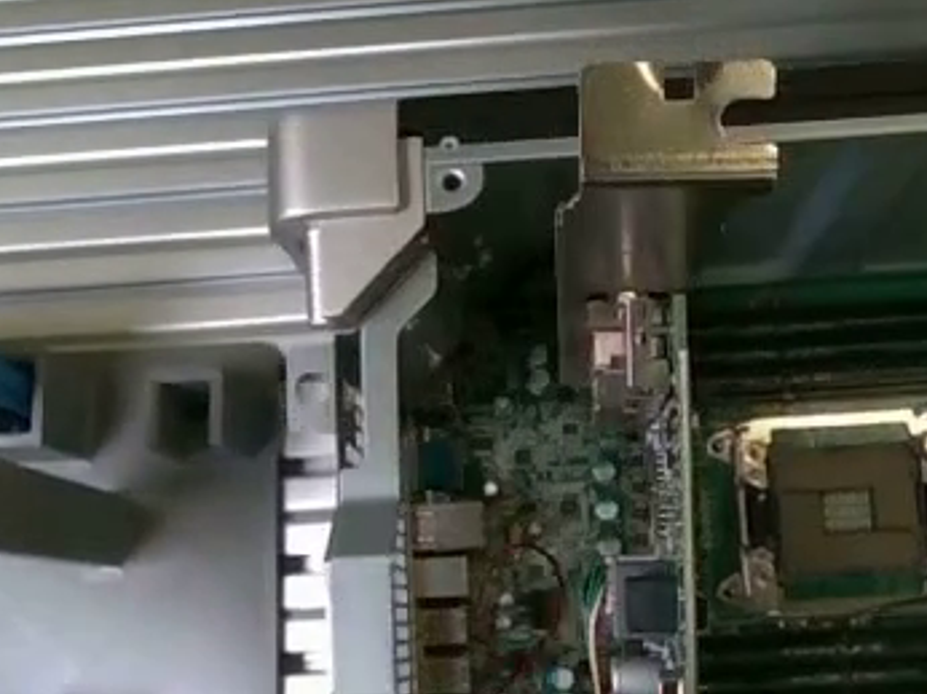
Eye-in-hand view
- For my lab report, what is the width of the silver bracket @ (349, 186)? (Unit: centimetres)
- 4.0 cm
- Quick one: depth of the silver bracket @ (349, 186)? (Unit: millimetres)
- 270 mm
